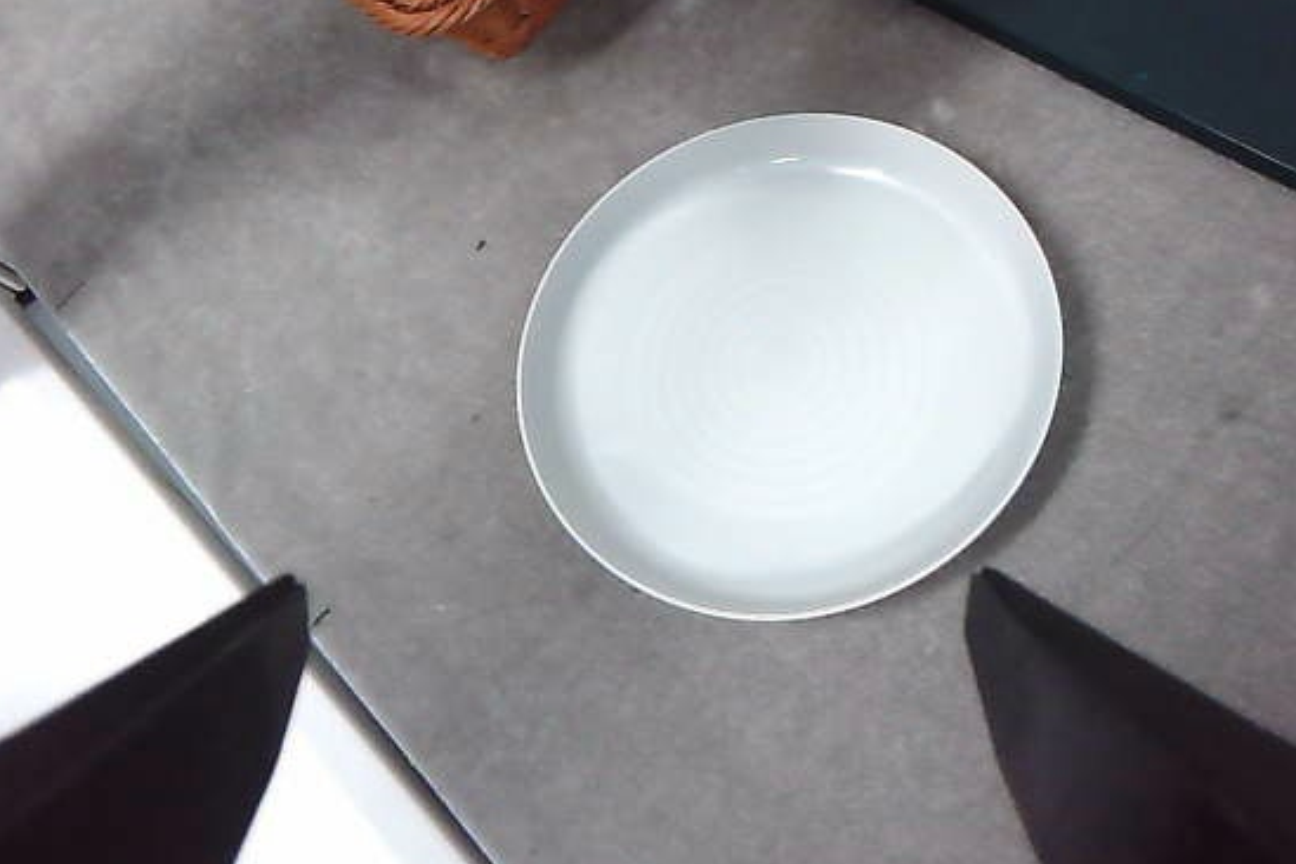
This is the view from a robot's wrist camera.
[request] How wide is the plate @ (792, 367) from the gripper's point of view? (Unit: centimetres) Digits only.
[reply] 18.5
[request] what depth is the plate @ (792, 367) at
(Unit: centimetres) Digits only.
[reply] 37.2
